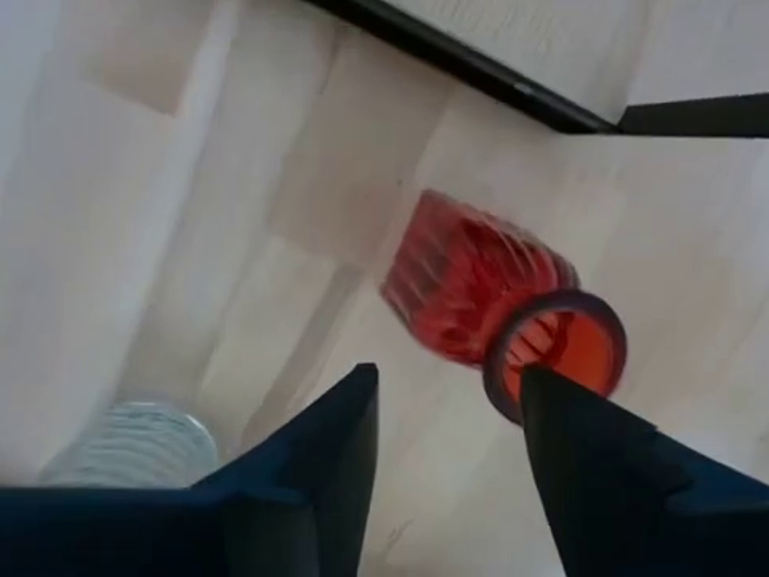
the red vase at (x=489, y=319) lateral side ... right
